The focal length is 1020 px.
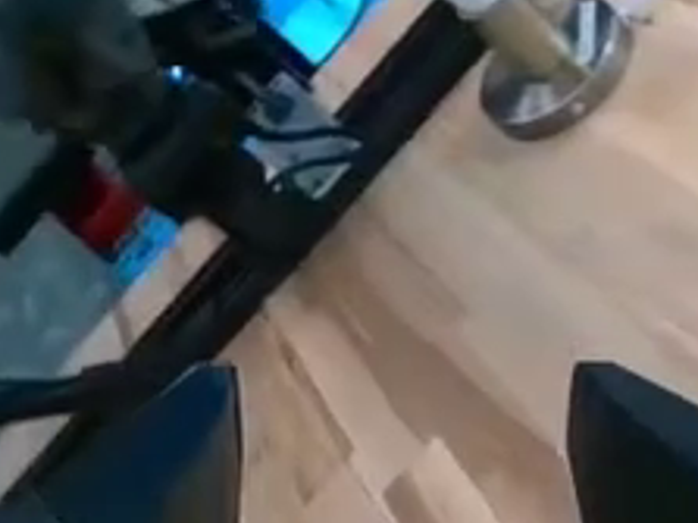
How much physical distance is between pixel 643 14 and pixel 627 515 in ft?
1.871

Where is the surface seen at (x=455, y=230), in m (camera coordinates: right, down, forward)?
(0.064, -0.019, 0.626)

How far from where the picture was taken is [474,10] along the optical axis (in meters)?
0.586

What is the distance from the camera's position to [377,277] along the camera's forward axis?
2.154 ft

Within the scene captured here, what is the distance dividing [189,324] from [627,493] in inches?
26.55

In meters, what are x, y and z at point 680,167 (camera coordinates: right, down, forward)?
(0.170, -0.048, 0.526)

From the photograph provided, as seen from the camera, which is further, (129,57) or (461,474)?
(461,474)

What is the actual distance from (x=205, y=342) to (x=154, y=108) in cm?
22.2

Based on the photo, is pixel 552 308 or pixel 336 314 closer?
pixel 552 308

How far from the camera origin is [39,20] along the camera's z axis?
39.3 centimetres

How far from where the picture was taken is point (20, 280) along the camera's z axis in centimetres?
230.3

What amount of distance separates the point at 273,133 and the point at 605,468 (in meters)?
0.638

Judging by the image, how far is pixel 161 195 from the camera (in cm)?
62.7

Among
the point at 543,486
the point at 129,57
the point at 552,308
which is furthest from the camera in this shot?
the point at 552,308

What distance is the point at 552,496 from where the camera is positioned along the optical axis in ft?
1.537

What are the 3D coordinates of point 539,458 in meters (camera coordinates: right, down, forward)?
(0.090, 0.093, 0.487)

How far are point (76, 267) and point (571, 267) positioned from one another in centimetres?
191.9

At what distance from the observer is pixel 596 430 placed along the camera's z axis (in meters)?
0.099

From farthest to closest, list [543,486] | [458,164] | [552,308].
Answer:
1. [458,164]
2. [552,308]
3. [543,486]

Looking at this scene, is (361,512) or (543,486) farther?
(361,512)

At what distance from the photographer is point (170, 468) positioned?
77 mm

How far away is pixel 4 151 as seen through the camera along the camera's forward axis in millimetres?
1206

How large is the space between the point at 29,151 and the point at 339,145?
0.552m
